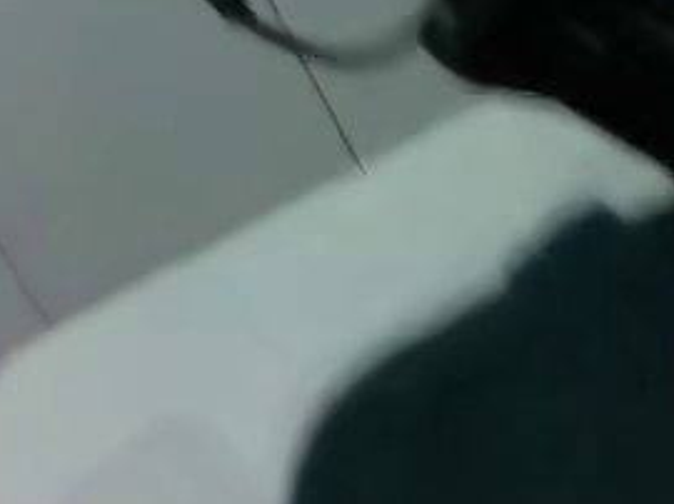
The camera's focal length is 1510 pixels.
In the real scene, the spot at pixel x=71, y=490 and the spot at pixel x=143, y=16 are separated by 79 centimeters, point to point.
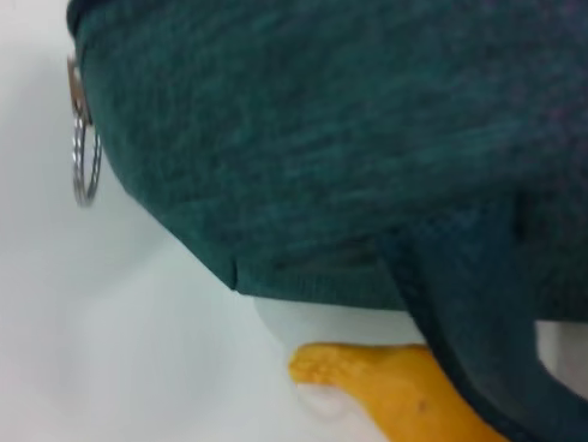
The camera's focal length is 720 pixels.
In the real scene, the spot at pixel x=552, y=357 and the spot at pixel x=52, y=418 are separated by 18 centimeters, point to point.
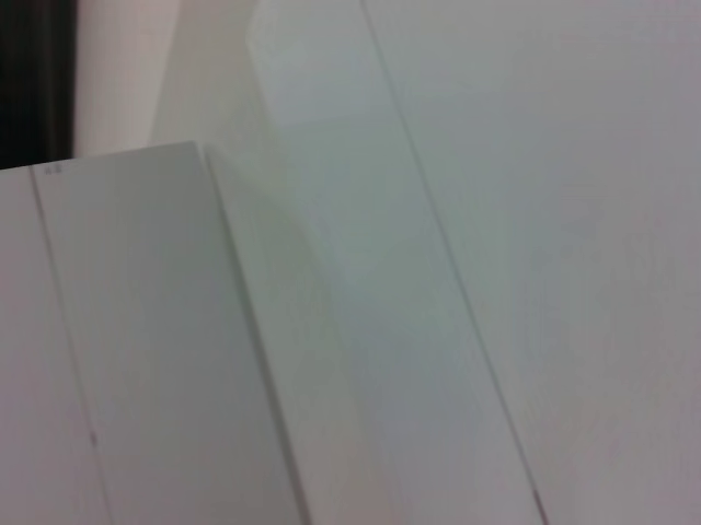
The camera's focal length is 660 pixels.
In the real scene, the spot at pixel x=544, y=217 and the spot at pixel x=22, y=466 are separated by 107 centimeters, point to point.
